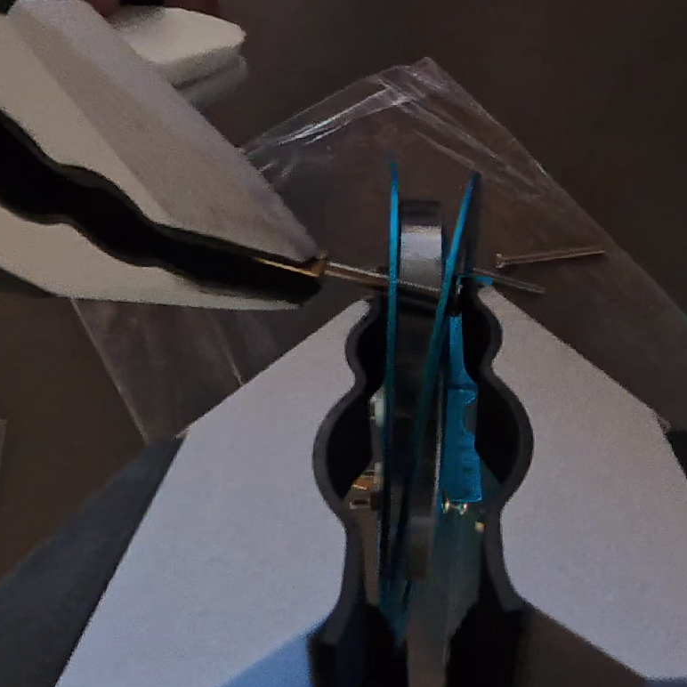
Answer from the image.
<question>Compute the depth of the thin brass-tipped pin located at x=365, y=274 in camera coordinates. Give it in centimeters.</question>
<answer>14.7</answer>
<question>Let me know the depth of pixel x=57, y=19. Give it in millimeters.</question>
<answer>134</answer>
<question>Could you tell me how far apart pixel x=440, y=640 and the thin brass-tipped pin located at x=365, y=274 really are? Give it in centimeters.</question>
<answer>12.5</answer>
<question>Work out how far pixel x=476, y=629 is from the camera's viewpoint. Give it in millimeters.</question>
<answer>209</answer>
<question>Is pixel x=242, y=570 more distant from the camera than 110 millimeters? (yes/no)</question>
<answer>no</answer>
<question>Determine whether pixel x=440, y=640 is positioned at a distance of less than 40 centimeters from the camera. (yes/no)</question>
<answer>yes</answer>
